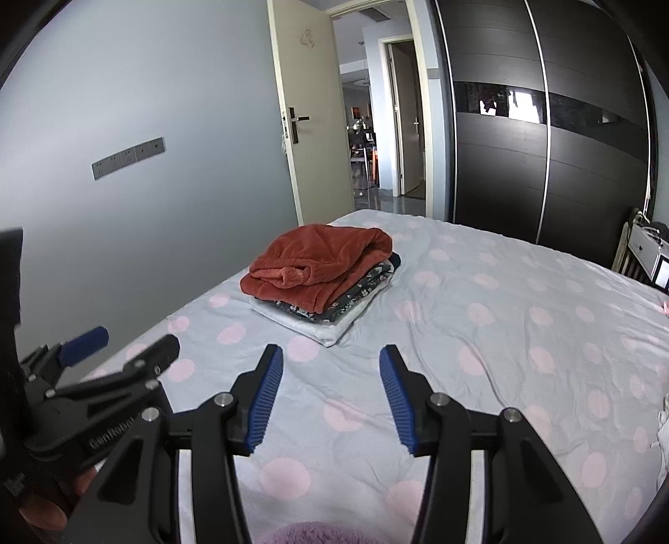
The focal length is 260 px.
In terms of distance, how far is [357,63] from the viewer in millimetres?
3891

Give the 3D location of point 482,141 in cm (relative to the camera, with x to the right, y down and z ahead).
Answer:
(107.8, -99.2, 139.4)

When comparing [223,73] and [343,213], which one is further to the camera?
[343,213]

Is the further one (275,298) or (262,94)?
(262,94)

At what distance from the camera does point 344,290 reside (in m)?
0.55

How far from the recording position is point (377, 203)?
3002 mm

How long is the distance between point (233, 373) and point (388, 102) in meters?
3.20

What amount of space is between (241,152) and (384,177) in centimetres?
219.8

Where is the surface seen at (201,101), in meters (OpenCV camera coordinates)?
(-0.750, -1.041, 1.075)

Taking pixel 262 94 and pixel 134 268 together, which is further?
pixel 262 94

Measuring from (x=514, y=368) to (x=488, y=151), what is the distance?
1.68m

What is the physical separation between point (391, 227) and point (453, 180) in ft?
3.70

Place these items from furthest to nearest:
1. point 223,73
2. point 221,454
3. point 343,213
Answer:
point 343,213 → point 223,73 → point 221,454

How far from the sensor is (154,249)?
1.18 m

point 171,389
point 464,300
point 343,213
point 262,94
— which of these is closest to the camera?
point 171,389

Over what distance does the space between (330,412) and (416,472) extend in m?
0.17

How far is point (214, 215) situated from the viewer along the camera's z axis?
141.3 centimetres

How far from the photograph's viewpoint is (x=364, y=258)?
0.60 meters

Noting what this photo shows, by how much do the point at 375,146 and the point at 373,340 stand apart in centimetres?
353.8

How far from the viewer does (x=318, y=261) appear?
0.52 metres

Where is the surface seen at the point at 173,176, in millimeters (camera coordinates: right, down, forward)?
(-872, -578, 1138)

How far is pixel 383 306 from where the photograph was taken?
59.8cm

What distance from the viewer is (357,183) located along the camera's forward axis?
362.9cm
